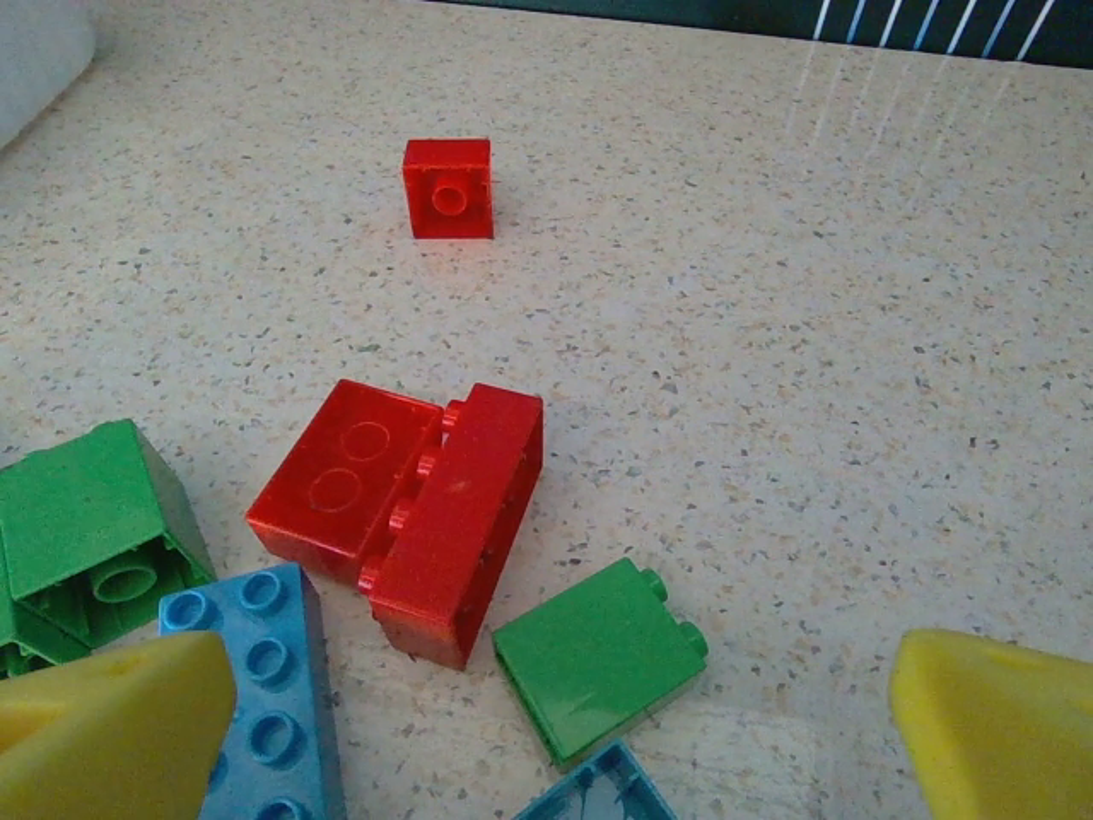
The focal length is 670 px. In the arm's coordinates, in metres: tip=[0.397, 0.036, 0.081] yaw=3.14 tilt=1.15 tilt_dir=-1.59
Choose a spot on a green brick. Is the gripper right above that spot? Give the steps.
Green brick: at (602, 653)
Going straight down, the gripper lands at: (549, 766)
Gap right in the picture ~ 0.012 m
Gap up in the picture ~ 0.023 m
Picture right, in the arm's axes = (cos(yaw), sin(yaw)) = (cos(3.14), sin(3.14)) = (-1.000, 0.002)
Picture up, in the arm's axes = (-sin(yaw), cos(yaw)) = (-0.002, -1.000)
Move = gap right * picture right + gap up * picture up = 0.012 * (-1.000, 0.002) + 0.023 * (-0.002, -1.000) = (-0.012, -0.023) m
Target = tip + move = (0.397, 0.036) + (-0.012, -0.023) = (0.385, 0.013) m
Distance to move = sqrt((-0.012)**2 + (-0.023)**2) = 0.026 m
Lined up (within 0.02 m)? 0.026 >= 0.02, so no
